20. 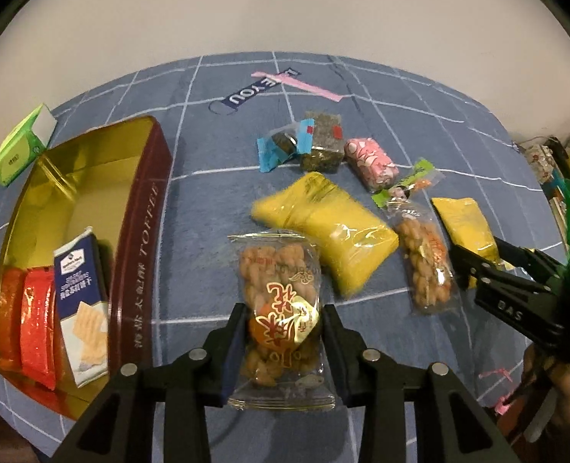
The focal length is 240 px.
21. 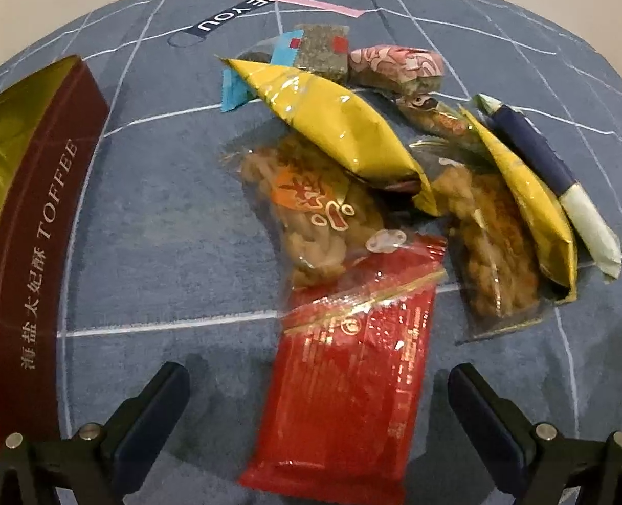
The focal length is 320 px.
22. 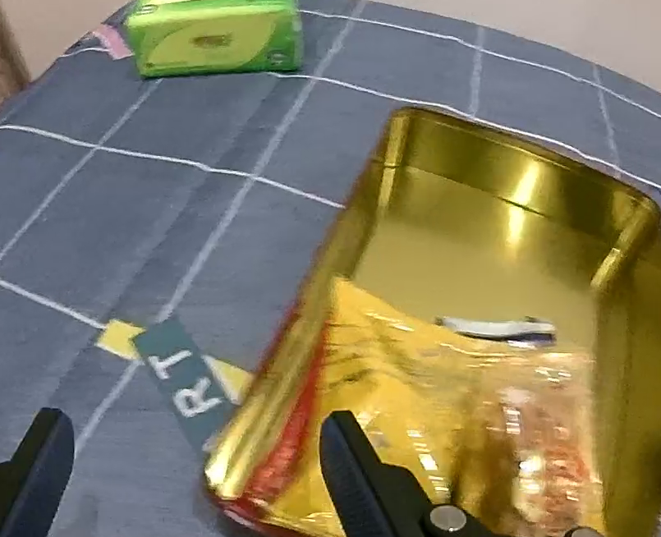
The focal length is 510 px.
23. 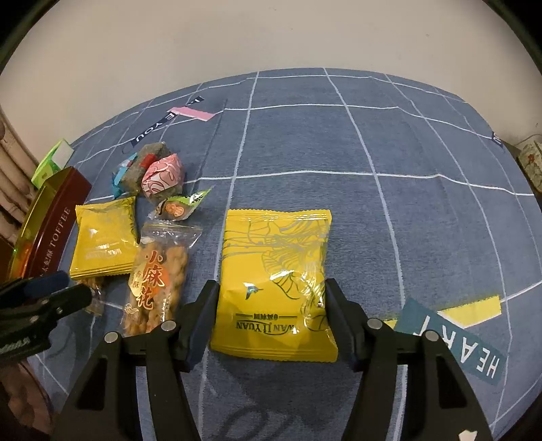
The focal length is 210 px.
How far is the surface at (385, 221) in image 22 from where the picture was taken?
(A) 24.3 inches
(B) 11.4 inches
B
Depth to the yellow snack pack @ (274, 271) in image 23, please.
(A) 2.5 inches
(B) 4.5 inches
B
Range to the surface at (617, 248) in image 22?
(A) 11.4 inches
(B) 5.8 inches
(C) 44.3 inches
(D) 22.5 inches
A
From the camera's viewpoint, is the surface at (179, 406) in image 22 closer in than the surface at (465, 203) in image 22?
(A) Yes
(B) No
A
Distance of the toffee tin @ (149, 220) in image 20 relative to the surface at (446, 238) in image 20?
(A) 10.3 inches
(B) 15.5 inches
A
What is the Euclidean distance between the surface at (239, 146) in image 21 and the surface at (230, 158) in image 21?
0.3 inches
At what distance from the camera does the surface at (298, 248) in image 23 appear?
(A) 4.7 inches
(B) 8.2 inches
A
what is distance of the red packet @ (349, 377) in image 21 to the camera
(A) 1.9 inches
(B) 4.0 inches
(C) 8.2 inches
B
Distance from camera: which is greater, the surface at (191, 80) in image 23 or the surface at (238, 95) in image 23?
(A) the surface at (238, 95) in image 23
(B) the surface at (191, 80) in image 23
B
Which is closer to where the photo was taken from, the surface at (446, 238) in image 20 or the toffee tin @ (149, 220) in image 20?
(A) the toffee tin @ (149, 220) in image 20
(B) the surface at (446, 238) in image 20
A
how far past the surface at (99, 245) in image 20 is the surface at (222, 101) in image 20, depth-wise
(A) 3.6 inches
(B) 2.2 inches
A
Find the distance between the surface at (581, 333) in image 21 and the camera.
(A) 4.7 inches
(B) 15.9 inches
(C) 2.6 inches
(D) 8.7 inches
A
